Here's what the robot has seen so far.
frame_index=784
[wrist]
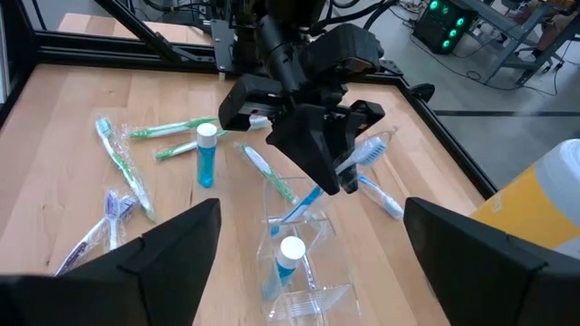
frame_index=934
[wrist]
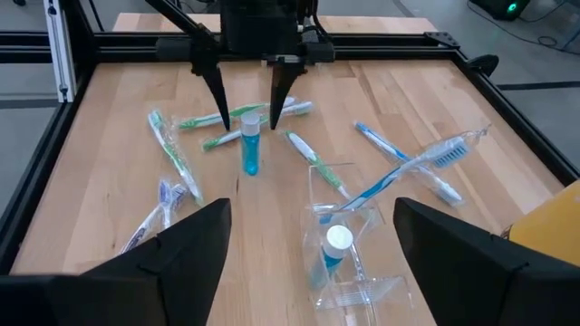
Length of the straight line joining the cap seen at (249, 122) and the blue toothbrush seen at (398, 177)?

Roughly 17.0 centimeters.

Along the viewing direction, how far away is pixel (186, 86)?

About 50.2 centimeters from the camera.

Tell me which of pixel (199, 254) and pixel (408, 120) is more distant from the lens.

Pixel (408, 120), I'd say.

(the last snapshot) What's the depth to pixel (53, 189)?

Around 35.8 centimeters.

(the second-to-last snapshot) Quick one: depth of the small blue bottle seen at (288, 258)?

Somewhere near 25.4 centimeters.

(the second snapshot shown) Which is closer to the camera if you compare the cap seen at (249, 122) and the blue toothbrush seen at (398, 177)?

The nearer one is the blue toothbrush.

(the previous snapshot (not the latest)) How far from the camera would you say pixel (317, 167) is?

It's roughly 25.8 centimeters from the lens.

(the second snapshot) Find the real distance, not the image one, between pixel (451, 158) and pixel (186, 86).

About 42.6 centimeters.

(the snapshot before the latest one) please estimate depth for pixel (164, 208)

35.9 centimeters.

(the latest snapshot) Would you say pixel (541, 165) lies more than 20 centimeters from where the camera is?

yes

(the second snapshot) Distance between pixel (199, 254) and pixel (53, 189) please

38.8 centimeters

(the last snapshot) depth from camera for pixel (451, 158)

That's 22.9 centimeters.

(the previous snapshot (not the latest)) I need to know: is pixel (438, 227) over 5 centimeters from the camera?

yes

